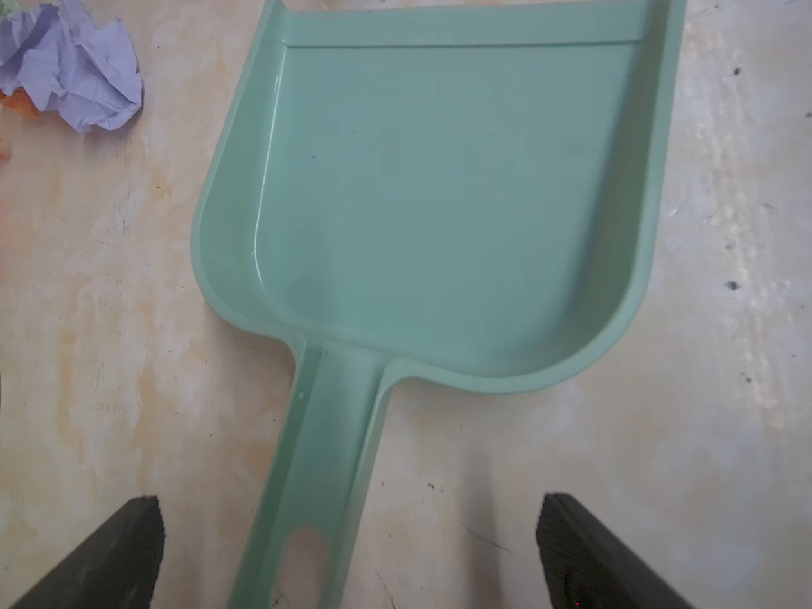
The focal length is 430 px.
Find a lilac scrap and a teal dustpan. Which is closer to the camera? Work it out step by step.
Lilac scrap: pixel (49, 53), depth ≈ 21.3 cm
Teal dustpan: pixel (430, 203), depth ≈ 15.4 cm
Compare the depths: 15.4 < 21.3
Closer: teal dustpan
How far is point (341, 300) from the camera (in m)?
0.161
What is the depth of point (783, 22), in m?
0.124
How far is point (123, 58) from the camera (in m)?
0.212
